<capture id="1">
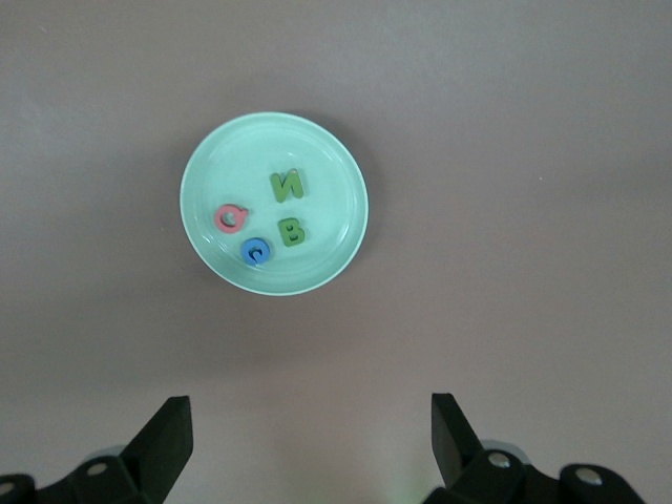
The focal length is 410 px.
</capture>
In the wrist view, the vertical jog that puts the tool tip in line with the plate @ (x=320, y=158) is 0.129 meters up.
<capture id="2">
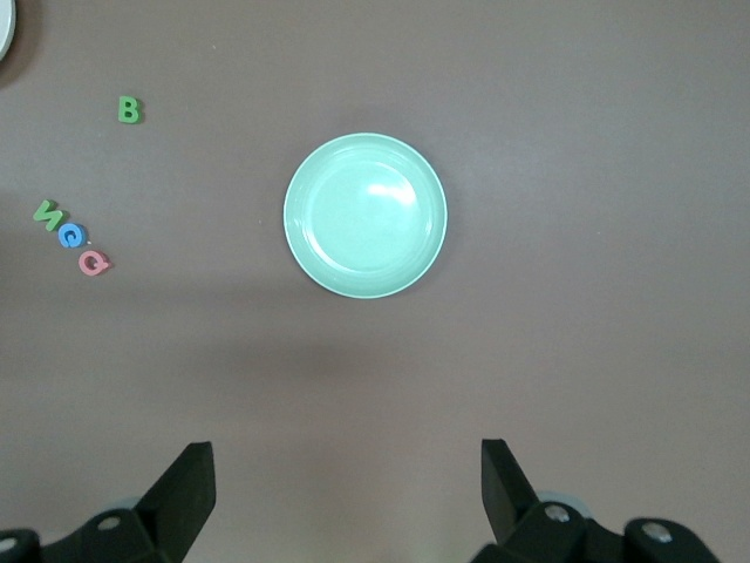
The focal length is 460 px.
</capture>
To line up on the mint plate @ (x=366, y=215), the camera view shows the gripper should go up.
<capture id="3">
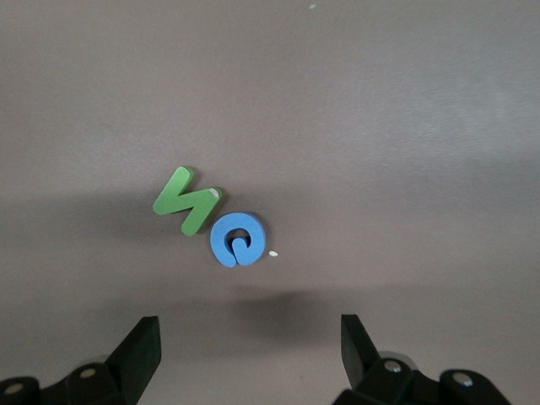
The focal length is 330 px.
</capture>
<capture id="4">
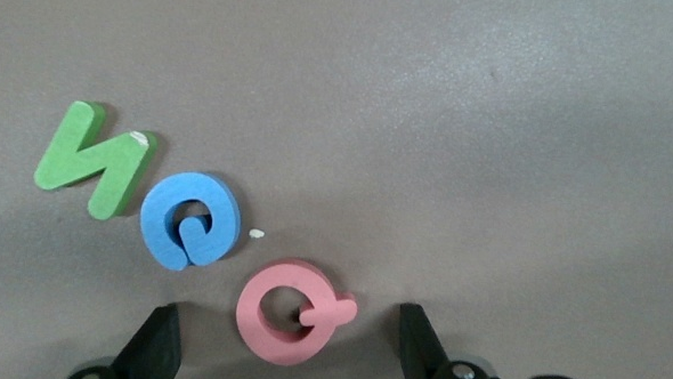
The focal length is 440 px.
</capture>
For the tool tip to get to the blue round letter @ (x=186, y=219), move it 0.032 meters to the left, 0.042 meters up and 0.016 meters back.
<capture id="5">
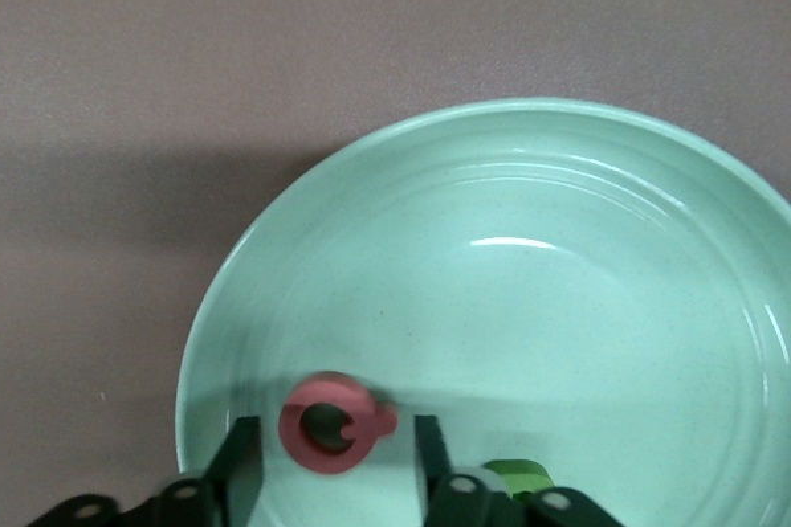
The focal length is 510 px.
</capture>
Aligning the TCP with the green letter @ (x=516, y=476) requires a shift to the right.
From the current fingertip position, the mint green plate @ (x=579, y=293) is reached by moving 0.076 meters to the right, 0.048 meters up and 0.001 meters forward.
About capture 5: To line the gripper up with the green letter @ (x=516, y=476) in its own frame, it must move 0.011 meters down.
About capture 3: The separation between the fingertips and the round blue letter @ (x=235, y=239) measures 0.047 meters.
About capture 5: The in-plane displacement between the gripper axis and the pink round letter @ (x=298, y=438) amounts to 0.012 meters to the left and 0.001 meters up.
